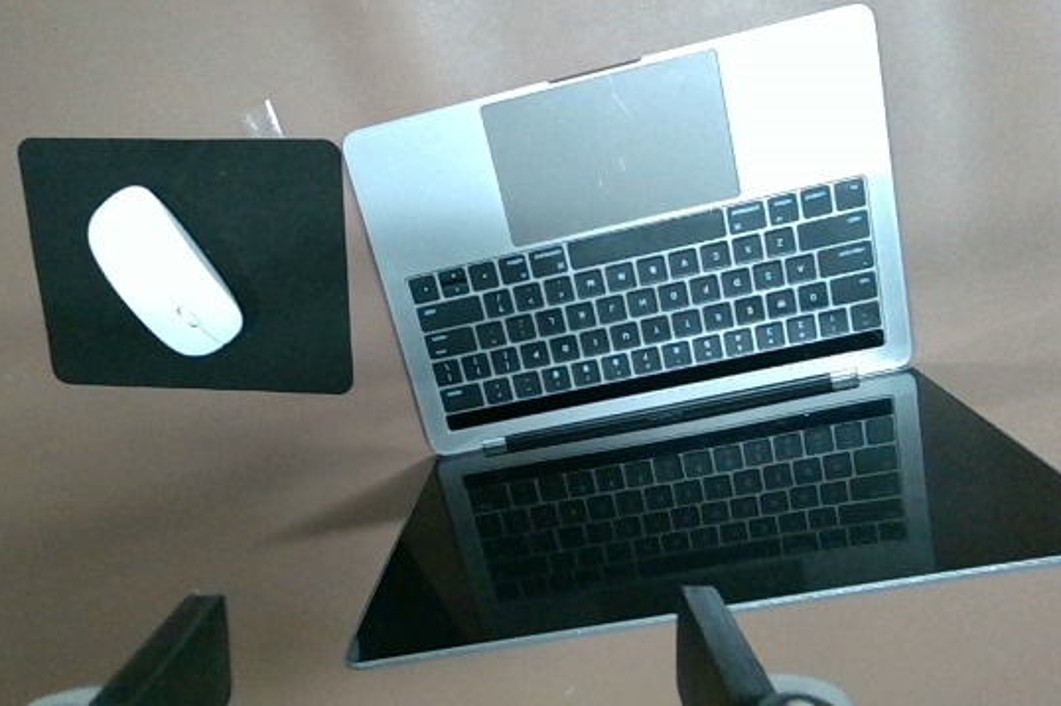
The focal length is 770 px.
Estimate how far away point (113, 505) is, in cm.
53.4
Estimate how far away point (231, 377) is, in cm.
50.0
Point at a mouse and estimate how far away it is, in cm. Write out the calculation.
Pixel: (150, 261)
Endpoints: (106, 200), (216, 350)
Apparent span = √((216 − 106)² + (350 − 200)²) = 186 px
Real span ≈ 11.0 cm
Depth = focal length × real span / apparent span = 770 × 11.0 / 186 = 45.5 cm
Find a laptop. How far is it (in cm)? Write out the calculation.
Pixel: (649, 241)
Endpoints: (390, 307), (892, 186)
Apparent span = √((892 − 390)² + (307 − 186)²) = 516 px
Real span ≈ 30.0 cm
Depth = focal length × real span / apparent span = 770 × 30.0 / 516 = 44.8 cm
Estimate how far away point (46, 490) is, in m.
0.535
